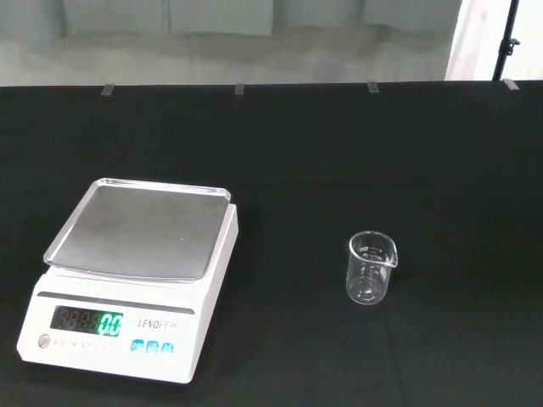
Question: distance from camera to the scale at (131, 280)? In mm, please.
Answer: About 571mm

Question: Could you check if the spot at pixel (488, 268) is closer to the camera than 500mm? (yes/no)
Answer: No

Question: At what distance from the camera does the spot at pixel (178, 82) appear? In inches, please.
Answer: About 54.0in

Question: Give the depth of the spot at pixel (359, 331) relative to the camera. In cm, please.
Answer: About 59.1cm

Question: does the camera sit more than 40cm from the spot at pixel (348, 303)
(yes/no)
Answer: Yes

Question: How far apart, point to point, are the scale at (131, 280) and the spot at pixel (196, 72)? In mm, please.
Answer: About 896mm

